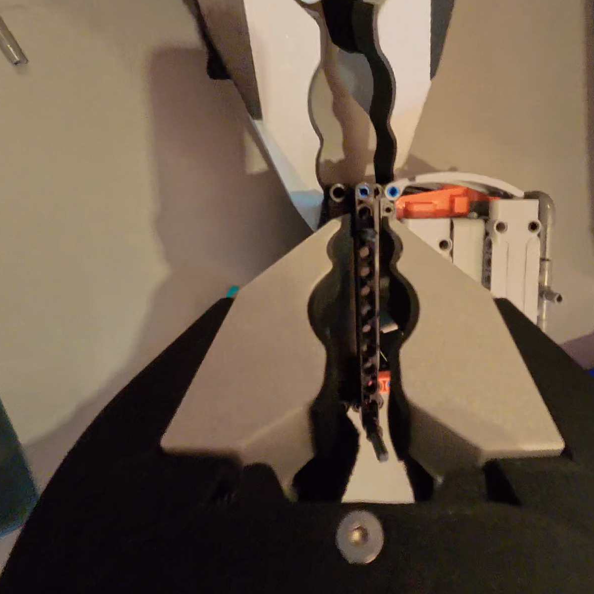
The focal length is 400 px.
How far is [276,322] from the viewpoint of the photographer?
0.090 meters

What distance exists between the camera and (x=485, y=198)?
0.172 meters

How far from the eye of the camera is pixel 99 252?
253 millimetres

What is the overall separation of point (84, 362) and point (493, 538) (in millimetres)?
264

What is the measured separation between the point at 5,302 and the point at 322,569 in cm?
26.5

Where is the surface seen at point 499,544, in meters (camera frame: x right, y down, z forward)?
(0.025, 0.030, 0.048)

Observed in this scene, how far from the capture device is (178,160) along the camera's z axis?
24.2 cm

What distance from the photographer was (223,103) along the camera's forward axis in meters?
0.234

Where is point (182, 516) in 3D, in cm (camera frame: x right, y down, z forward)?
(-1.4, 2.9, 6.1)

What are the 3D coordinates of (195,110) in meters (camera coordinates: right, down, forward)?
(-0.055, -0.109, 0.235)

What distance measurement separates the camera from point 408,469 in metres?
0.294

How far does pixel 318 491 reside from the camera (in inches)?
11.65

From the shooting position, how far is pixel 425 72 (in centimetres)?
15.4

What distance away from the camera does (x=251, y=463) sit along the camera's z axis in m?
0.067
